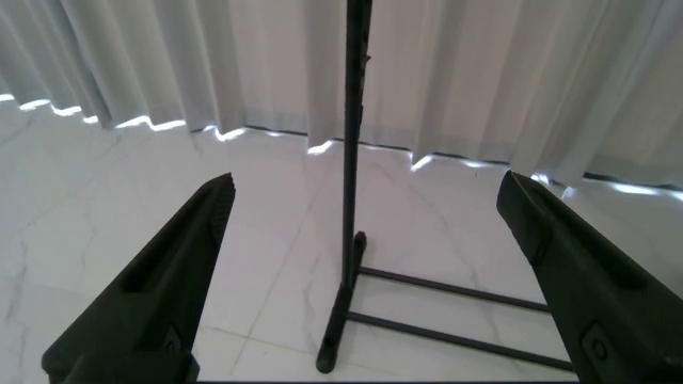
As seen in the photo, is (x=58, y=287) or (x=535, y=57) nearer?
(x=58, y=287)

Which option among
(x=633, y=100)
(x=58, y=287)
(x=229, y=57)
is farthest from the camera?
(x=229, y=57)

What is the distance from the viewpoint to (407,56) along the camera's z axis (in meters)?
1.17

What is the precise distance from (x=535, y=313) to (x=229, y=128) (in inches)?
50.04

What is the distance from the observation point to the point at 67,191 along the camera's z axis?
3.882 feet

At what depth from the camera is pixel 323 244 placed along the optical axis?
1.04m

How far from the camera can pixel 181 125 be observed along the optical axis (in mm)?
1528

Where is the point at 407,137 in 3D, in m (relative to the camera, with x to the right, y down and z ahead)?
(0.259, -0.219, 1.352)

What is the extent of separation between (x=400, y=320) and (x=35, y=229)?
1.12 metres

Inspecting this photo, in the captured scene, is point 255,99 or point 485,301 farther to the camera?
point 255,99

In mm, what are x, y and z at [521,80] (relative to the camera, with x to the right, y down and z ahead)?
(599, -374, 1142)

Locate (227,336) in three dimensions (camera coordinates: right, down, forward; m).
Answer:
(-0.266, 0.338, 0.813)

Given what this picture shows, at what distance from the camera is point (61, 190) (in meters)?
1.19

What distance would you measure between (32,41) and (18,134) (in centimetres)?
39.0

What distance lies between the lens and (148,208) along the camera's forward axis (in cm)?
113.4

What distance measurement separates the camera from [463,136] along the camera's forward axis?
4.291ft

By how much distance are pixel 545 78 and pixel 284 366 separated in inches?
44.79

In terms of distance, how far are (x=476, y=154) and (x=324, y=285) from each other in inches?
31.25

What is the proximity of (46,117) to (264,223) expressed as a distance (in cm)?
126.0

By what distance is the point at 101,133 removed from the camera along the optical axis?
1.46 meters

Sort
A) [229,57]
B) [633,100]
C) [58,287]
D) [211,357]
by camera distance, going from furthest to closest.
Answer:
[229,57], [633,100], [58,287], [211,357]

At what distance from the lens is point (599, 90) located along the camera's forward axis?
41.98 inches

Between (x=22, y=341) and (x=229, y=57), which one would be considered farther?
(x=229, y=57)
